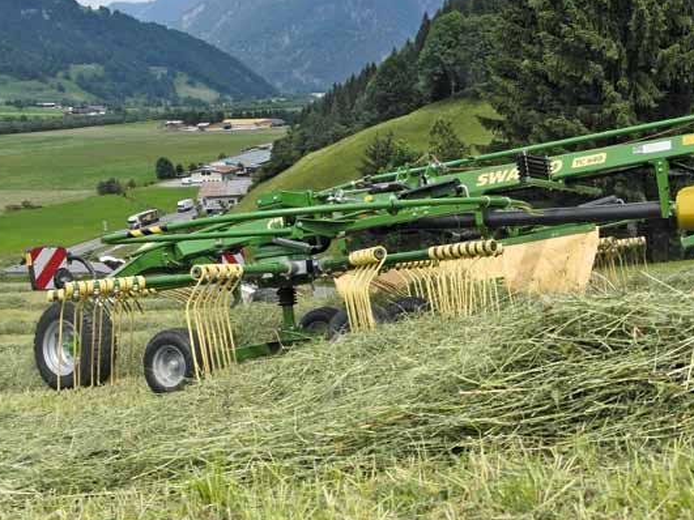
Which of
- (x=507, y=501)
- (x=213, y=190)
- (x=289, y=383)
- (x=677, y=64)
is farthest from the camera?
(x=213, y=190)

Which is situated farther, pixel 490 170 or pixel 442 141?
pixel 442 141

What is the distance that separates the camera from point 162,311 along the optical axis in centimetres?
1789

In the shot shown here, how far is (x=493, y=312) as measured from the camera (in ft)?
17.6

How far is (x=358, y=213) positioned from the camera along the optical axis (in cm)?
712

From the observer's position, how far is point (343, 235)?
7377 millimetres

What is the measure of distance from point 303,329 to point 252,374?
6.26ft

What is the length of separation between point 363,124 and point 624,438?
70.3 meters

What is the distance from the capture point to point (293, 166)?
71.4m

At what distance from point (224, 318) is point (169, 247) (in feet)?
3.44

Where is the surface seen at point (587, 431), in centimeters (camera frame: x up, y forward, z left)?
(-62, 300, -86)

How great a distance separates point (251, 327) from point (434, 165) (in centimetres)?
230

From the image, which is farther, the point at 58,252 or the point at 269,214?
the point at 58,252

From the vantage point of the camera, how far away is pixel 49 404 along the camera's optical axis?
6459 millimetres

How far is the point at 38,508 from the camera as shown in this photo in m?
3.39

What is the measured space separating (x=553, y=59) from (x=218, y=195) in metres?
56.8

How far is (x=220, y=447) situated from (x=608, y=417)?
1.60 m

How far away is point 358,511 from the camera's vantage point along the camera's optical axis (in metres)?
2.69

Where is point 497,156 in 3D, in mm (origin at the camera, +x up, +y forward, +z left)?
(927, 7497, -1340)

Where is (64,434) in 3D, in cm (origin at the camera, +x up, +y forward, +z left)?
(-90, 457, 146)

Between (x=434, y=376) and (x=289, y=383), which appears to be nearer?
(x=434, y=376)

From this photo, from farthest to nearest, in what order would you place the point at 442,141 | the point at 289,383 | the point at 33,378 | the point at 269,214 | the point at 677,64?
1. the point at 442,141
2. the point at 677,64
3. the point at 33,378
4. the point at 269,214
5. the point at 289,383

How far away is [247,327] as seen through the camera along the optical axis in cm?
808
